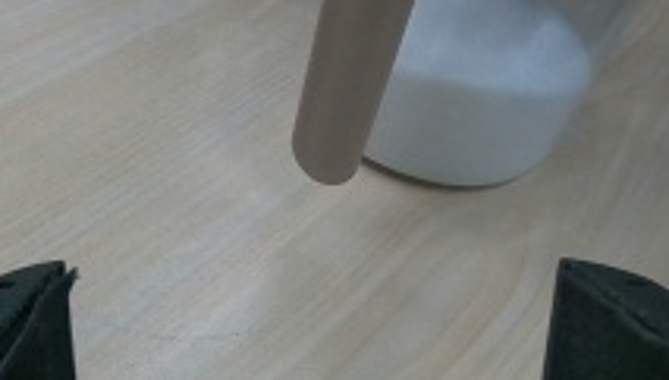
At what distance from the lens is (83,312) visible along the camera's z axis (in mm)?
152

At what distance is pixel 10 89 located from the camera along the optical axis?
19.9cm

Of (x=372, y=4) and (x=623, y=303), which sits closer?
(x=623, y=303)

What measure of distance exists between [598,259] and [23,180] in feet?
0.517

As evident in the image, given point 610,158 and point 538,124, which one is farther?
point 610,158

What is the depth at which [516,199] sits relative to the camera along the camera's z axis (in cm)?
20.5

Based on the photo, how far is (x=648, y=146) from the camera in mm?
234

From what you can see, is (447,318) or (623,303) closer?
(623,303)

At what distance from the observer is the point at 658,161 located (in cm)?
22.8

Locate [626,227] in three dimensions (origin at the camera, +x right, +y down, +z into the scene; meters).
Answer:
(0.083, 0.011, 0.205)

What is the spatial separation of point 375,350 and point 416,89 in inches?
2.62

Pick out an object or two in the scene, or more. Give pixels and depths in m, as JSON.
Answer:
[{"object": "jug", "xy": [494, 64], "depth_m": 0.174}]

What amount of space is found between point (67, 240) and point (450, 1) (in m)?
0.108

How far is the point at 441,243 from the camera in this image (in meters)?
0.188

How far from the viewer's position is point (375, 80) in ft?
0.469

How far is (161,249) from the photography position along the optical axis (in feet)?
0.553

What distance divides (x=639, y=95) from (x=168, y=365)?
19.0 cm

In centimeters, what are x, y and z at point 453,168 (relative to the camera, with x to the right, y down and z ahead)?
(3.2, -0.6, 19.5)
